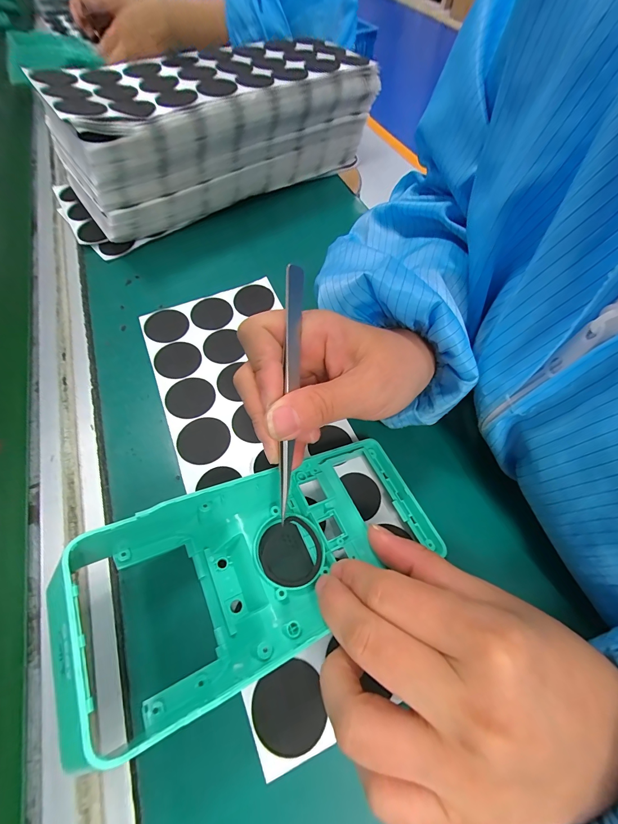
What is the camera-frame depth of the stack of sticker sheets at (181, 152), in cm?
33.5
